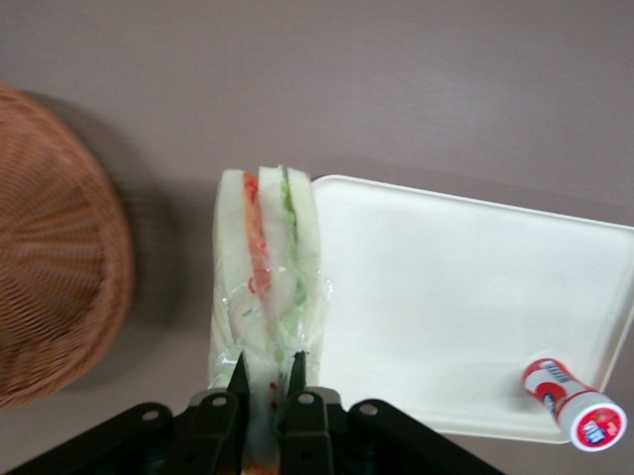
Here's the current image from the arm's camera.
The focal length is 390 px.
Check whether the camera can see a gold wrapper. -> No
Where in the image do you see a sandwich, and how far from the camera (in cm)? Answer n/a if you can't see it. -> (263, 267), 15.5 cm
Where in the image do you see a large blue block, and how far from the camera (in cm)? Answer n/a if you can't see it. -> n/a
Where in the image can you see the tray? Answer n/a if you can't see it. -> (446, 297)
